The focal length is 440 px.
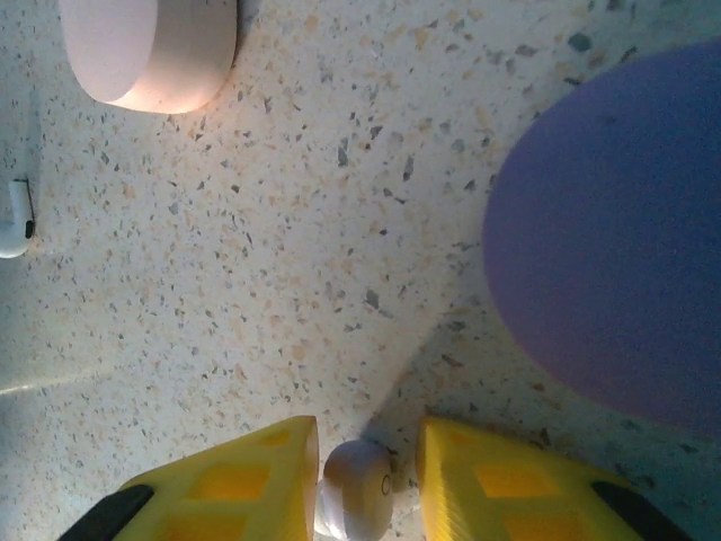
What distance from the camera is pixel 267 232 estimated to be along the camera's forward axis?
110 millimetres

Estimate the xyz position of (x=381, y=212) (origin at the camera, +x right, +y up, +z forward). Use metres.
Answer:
(0.004, 0.013, 0.092)

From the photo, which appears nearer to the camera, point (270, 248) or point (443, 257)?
point (443, 257)

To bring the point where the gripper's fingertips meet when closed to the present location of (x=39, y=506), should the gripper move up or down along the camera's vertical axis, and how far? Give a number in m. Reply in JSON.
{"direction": "down", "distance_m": 0.084}

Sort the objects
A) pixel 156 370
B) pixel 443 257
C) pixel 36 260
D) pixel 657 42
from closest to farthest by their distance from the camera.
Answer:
1. pixel 657 42
2. pixel 443 257
3. pixel 156 370
4. pixel 36 260

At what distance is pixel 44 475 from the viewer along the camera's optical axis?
0.709 feet

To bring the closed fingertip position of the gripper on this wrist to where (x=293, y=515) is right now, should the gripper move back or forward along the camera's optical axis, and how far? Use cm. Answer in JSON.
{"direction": "back", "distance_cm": 2.7}

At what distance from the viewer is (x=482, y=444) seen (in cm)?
7.5

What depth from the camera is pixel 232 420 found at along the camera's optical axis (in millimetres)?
128

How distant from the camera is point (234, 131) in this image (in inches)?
4.41

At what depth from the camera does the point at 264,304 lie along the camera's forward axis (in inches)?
4.50

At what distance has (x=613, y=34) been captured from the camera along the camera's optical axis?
0.07m

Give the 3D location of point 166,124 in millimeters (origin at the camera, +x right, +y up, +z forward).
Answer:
(-57, 44, 127)

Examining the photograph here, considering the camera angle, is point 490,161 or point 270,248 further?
point 270,248

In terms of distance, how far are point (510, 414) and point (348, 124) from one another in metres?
0.07

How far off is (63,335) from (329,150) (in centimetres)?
15.5

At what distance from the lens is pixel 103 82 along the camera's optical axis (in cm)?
10.1

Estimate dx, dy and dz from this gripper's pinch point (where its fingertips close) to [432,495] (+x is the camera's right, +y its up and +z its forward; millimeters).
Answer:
(11, -6, -13)

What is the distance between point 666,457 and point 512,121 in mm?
60

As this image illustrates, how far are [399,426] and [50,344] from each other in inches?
6.84

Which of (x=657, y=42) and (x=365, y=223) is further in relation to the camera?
(x=365, y=223)

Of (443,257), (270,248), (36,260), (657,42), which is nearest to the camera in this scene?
(657,42)

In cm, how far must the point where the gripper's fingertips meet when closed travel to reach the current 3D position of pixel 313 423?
1.5

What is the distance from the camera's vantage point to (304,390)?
0.363ft

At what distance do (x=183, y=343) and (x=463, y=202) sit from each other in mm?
99

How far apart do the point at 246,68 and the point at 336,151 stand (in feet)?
0.11

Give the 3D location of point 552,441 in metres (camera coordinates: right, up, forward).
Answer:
(0.034, -0.030, 0.079)
